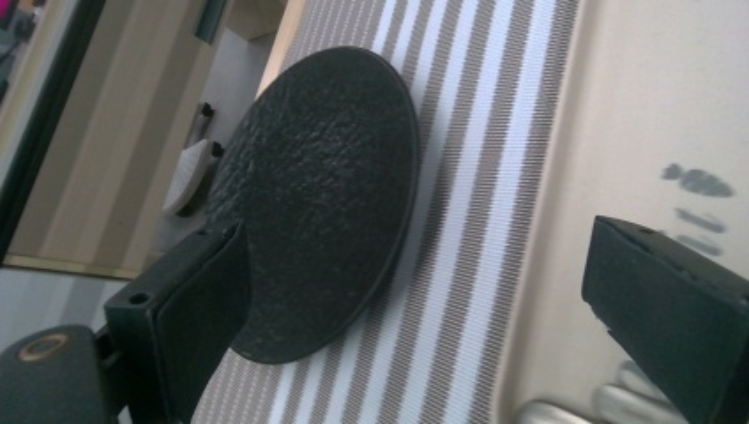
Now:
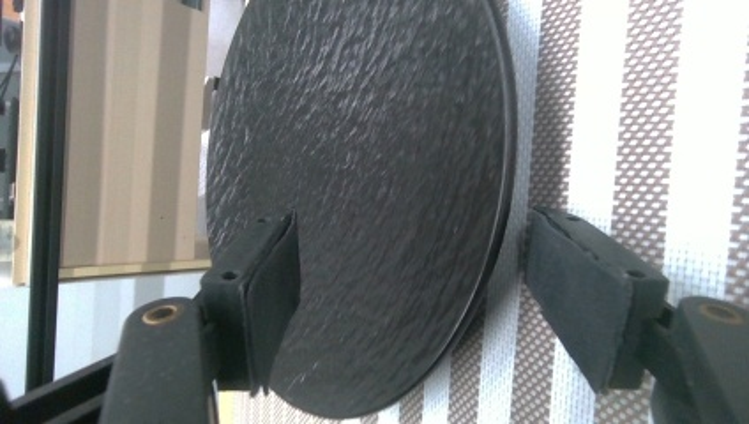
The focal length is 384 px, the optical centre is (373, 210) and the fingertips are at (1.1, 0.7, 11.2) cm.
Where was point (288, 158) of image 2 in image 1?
[280, 189]
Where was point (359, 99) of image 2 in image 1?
[338, 161]
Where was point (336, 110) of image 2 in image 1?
[321, 164]
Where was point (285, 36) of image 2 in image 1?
[296, 107]
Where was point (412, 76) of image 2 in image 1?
[372, 156]
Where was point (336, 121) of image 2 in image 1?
[319, 171]
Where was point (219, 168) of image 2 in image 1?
[222, 186]
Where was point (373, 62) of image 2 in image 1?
[351, 141]
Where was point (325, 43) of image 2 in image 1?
[323, 120]
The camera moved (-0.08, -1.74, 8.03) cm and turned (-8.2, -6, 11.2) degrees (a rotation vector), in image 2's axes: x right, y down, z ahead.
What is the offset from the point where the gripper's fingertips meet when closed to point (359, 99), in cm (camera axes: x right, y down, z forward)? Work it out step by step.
Same point in image 1: (338, 161)
Lens distortion: small, but there's too little parallax to triangulate reliably
Depth by eye ≈ 15.9 cm
Right of the camera = (x - centre x) · depth / focal length = (359 - 373) · 15.9 / 384 = -0.6 cm
Down from the camera = (y - centre y) · depth / focal length = (99 - 210) · 15.9 / 384 = -4.6 cm
From the fingertips = (right, down, depth) - fingertips = (-0.6, -4.6, 15.9) - (1.1, 0.7, 11.2) = (-1.7, -5.3, 4.7) cm
Between the fingers? no
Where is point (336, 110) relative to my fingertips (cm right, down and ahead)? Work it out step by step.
Same point in image 1: (321, 164)
Lens distortion: small
With the camera's turn undone = (321, 164) rotated by (8.2, 6, -11.2) degrees = (347, 115)
Shift in x = 347 - 336 = 11 px
Pixels from centre = 347 - 373 = -26 px
Depth = (focal length · move right - pixels from centre · move ahead) / shift = (384 · (-0.08) - (-26) · 8.03) / 11 = (-30.72 - (-208.78)) / 11 = 178.06 / 11 = 16.2 cm
Right of the camera = (x - centre x) · depth / focal length = (336 - 373) · 16.2 / 384 = -1.6 cm
Down from the camera = (y - centre y) · depth / focal length = (110 - 210) · 16.2 / 384 = -4.2 cm
From the fingertips = (right, down, depth) - fingertips = (-1.6, -4.2, 16.2) - (1.1, 0.7, 11.2) = (-2.7, -4.9, 5.0) cm
Between the fingers? no
